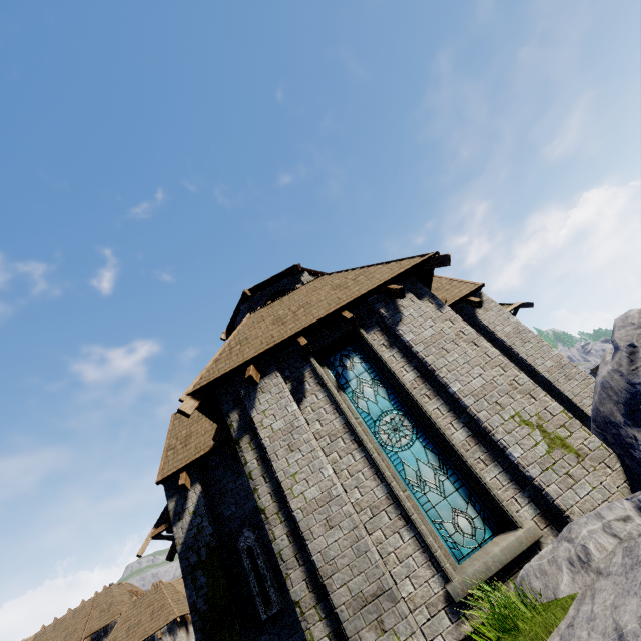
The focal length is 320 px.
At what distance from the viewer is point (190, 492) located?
9.21m

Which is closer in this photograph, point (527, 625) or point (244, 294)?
point (527, 625)

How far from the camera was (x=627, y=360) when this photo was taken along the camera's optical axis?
5789 millimetres

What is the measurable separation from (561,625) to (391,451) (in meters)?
3.19

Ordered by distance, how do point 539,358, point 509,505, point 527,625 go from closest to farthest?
point 527,625 < point 509,505 < point 539,358

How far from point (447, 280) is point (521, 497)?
8614 mm

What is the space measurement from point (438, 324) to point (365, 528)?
177 inches

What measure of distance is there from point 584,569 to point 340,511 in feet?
11.2

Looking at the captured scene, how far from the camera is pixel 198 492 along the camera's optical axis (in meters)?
9.17

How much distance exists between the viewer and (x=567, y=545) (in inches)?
172

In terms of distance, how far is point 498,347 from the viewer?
404 inches

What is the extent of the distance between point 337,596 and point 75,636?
1507 inches

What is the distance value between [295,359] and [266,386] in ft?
3.24

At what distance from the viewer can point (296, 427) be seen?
6668 mm

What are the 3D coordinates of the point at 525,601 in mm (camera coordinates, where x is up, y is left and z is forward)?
(-3691, -2691, 4211)

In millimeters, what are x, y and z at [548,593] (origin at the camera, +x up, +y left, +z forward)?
(-3593, -2999, 4219)

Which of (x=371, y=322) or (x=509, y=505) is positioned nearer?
(x=509, y=505)

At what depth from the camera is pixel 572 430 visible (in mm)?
5906

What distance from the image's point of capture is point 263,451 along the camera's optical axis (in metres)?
6.70

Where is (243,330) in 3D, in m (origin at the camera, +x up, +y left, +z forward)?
(-0.29, 2.34, 9.80)

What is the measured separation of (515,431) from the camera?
5.89m

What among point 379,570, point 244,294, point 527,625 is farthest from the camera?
point 244,294
